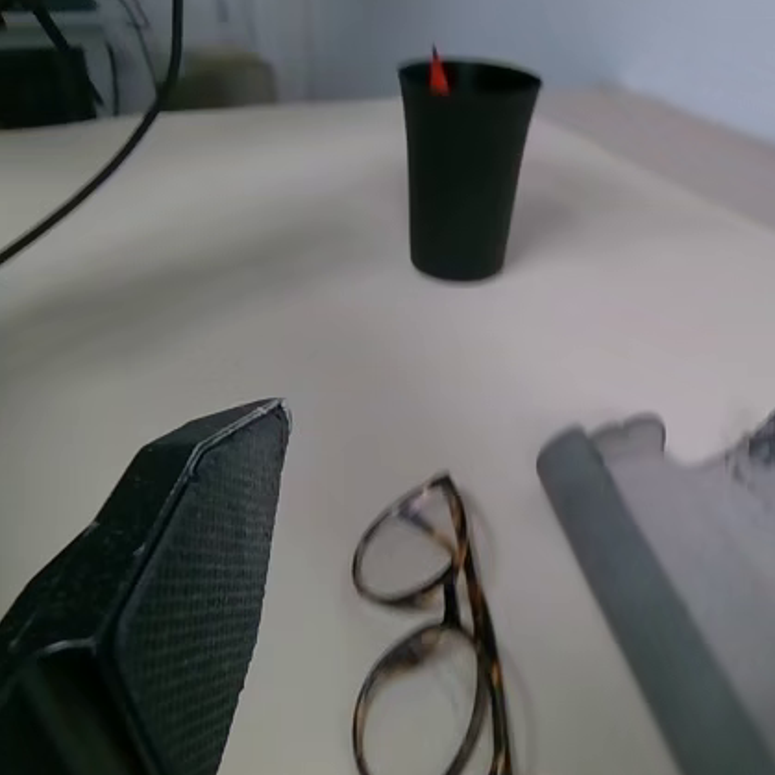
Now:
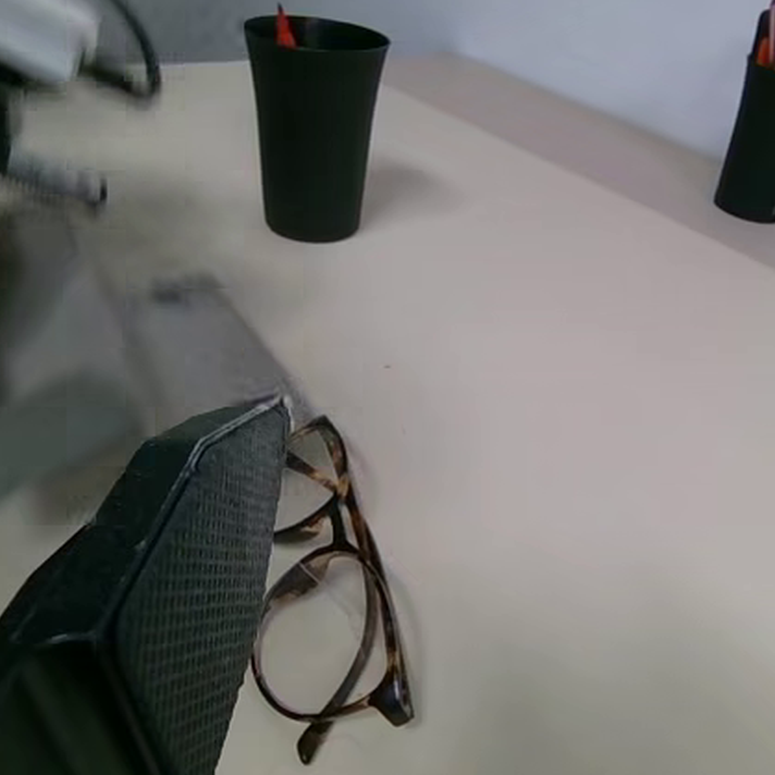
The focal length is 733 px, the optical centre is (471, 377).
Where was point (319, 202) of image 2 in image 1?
[461, 243]
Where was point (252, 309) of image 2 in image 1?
[389, 353]
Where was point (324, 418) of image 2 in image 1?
[446, 475]
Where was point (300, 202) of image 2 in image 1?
[443, 242]
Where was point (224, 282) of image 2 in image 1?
[365, 323]
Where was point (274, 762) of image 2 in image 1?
out of view
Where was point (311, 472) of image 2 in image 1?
[432, 534]
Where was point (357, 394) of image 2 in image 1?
[486, 450]
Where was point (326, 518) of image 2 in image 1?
[440, 588]
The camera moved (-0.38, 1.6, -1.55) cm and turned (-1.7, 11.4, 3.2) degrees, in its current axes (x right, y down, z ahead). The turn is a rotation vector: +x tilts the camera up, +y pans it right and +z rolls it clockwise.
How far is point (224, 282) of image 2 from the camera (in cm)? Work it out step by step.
Match in image 1: (365, 323)
Lens distortion: small
With the camera's turn undone = (365, 323) rotated by (1.7, -11.4, -3.2) degrees = (205, 308)
Disparity in y = 308 − 282 = 26 px
Pixels from centre = 308 − 377 = -69 px
Depth = (focal length × move down − pixels from centre × move ahead) ÷ disparity = (733 × 1.6 − (-69) × (-1.55)) ÷ 26 = (1172.8 − 106.95) ÷ 26 = 1065.85 ÷ 26 = 41.0 cm
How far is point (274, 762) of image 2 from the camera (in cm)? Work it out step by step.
Match in image 1: out of view, so can't triangulate
Depth by eye ≈ 20.0 cm
